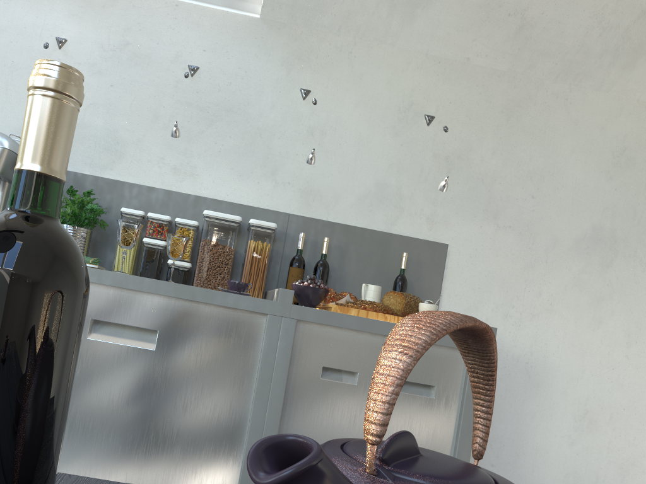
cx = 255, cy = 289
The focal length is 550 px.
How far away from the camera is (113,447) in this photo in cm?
194

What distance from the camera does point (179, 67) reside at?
8.35 ft

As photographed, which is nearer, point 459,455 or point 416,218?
point 459,455

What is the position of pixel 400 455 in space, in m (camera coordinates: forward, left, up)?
(0.29, -0.07, -0.09)

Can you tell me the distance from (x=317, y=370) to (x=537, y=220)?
1456mm

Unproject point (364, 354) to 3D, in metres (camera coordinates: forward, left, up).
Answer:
(2.02, -0.40, -0.24)

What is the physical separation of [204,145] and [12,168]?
2.73ft

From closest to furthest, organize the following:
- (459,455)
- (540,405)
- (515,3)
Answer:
(459,455) < (515,3) < (540,405)

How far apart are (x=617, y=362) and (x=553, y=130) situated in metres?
1.16

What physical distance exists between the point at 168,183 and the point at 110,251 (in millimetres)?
409

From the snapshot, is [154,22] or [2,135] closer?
[2,135]

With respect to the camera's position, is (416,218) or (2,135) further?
(416,218)

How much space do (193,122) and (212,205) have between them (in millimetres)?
396

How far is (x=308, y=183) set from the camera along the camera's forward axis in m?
2.58

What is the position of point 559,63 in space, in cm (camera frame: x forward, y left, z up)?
(262, -146, 107)

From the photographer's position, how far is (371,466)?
0.27m

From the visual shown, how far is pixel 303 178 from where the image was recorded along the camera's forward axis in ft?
8.45

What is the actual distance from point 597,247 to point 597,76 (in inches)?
32.2

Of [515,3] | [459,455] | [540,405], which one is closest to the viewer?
[459,455]

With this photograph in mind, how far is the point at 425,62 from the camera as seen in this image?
8.64ft

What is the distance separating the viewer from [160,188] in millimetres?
2512

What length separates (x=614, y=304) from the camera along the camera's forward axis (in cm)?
267

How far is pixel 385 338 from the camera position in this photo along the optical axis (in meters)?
2.03
